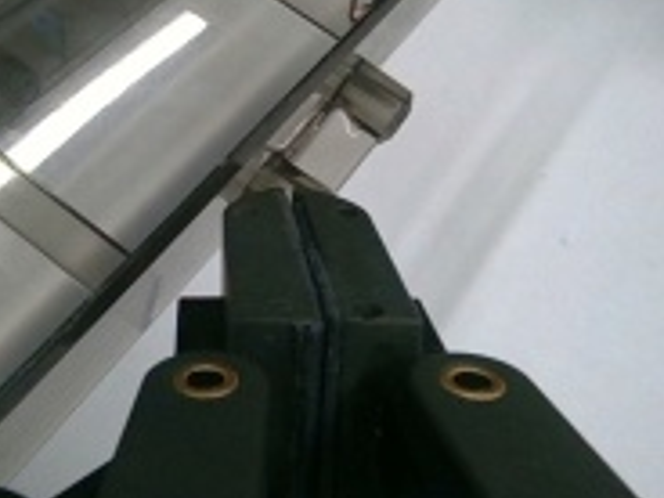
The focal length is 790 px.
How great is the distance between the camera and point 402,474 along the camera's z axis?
0.079 m

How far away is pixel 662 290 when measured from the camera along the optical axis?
230mm

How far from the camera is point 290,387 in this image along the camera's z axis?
81 mm

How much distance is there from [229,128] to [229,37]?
3.7 cm

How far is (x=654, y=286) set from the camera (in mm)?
230

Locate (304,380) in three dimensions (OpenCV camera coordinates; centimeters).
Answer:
(-0.3, 1.3, 8.1)

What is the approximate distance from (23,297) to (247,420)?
0.440 feet

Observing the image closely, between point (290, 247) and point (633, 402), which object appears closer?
point (290, 247)

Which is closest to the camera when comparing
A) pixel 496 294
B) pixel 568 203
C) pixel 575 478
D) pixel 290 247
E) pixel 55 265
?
pixel 575 478

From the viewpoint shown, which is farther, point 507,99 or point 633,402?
point 507,99

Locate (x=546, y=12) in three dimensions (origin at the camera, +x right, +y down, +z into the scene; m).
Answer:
(0.074, -0.083, 0.283)

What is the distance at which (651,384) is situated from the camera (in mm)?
213

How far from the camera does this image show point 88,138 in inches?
8.29

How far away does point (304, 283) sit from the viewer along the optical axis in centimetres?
8.7

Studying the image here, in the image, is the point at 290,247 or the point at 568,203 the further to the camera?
the point at 568,203

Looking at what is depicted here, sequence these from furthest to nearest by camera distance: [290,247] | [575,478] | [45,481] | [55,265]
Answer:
[55,265]
[45,481]
[290,247]
[575,478]

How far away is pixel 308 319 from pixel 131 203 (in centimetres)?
13.4

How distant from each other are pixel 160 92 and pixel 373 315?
162 millimetres

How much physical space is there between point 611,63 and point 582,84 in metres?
0.018

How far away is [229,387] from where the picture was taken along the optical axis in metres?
0.071

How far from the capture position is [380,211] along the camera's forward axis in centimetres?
22.1

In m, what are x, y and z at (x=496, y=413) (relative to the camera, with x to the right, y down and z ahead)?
(0.014, 0.014, 0.071)

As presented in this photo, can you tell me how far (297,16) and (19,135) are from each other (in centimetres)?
10.0
